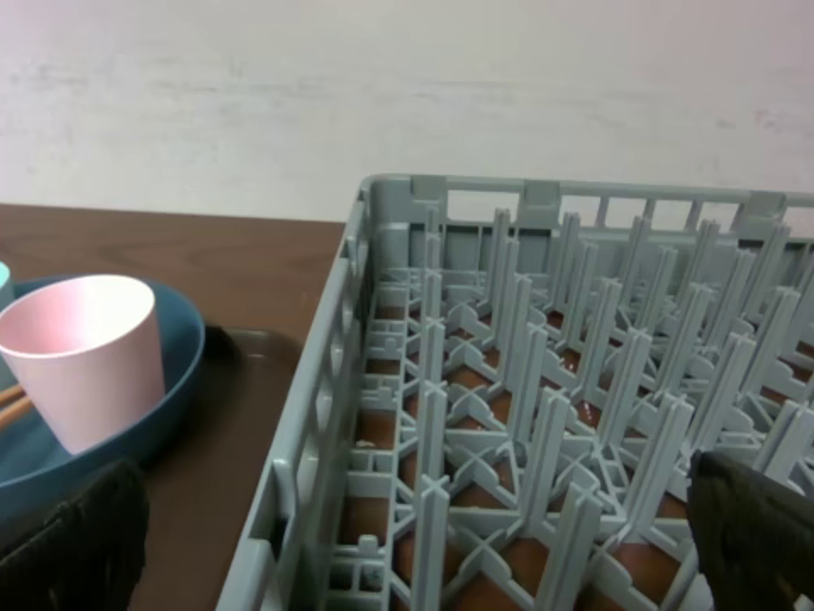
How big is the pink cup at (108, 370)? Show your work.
True size ≈ 8.9 cm
Edges: (51, 285), (140, 418)
Apparent size = √((140 − 51)² + (418 − 285)²) = 160 px
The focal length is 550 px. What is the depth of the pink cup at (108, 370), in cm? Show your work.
Depth = focal length × true size / apparent size = 550 × 8.9 / 160 = 30.6 cm
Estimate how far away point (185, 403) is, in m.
0.32
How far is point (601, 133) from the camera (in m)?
0.54
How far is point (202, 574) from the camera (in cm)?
25.7
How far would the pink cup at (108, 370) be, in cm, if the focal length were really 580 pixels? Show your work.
Depth = focal length × true size / apparent size = 580 × 8.9 / 160 = 32.3 cm
